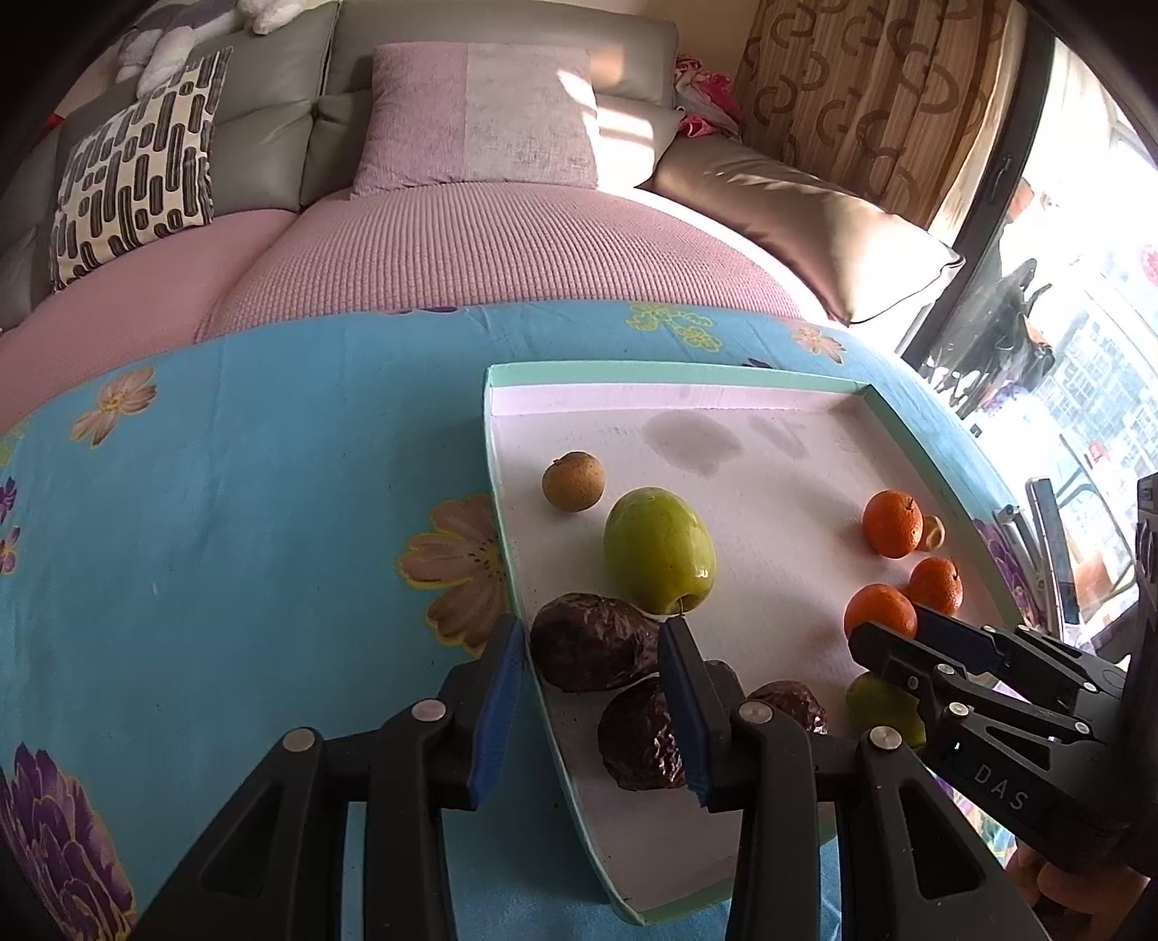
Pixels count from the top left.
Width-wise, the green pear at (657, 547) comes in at 3.9 centimetres.
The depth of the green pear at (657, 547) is 14.9 centimetres.
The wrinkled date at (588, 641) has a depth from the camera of 12.9 centimetres.
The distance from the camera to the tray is 25.0 centimetres.
